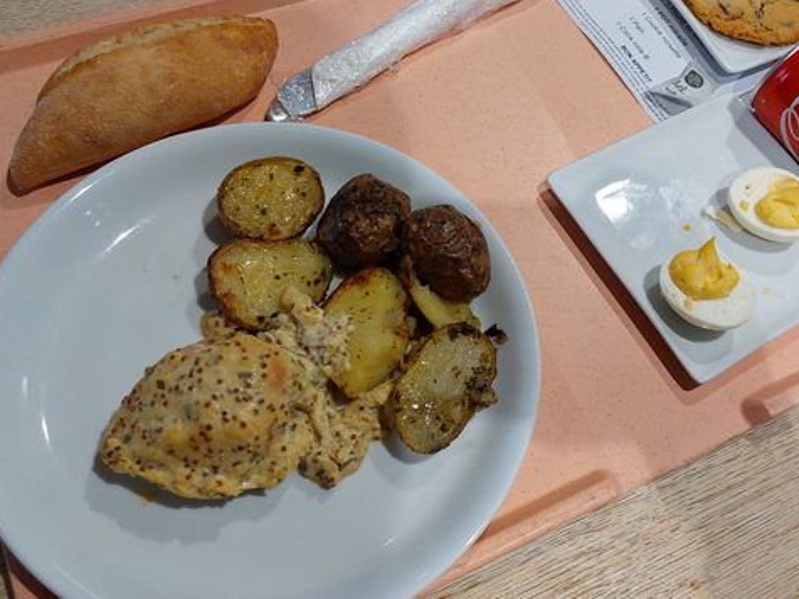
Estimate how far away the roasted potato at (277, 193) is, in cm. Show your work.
Endpoints: (215, 199), (325, 199)
Physical size ≈ 4.6 cm
Size in pixels = 325 - 215 = 110 px
Focal length ≈ 860 px
Depth = focal length × physical size / size in pixels = 860 × 4.6 / 110 = 36.0 cm
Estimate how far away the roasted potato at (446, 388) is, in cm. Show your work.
Endpoints: (391, 433), (491, 339)
Physical size ≈ 5.3 cm
Size in pixels = √((491 - 391)² + (433 - 339)²) = 137 px
Depth = focal length × physical size / size in pixels = 860 × 5.3 / 137 = 33.3 cm
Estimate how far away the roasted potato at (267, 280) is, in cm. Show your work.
Endpoints: (207, 280), (332, 280)
Physical size ≈ 5.0 cm
Size in pixels = 332 - 207 = 125 px
Depth = focal length × physical size / size in pixels = 860 × 5.0 / 125 = 34.4 cm
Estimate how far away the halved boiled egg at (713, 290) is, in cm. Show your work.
Endpoints: (675, 254), (740, 326)
Physical size ≈ 4.4 cm
Size in pixels = √((740 - 675)² + (326 - 254)²) = 97 px
Depth = focal length × physical size / size in pixels = 860 × 4.4 / 97 = 39.0 cm
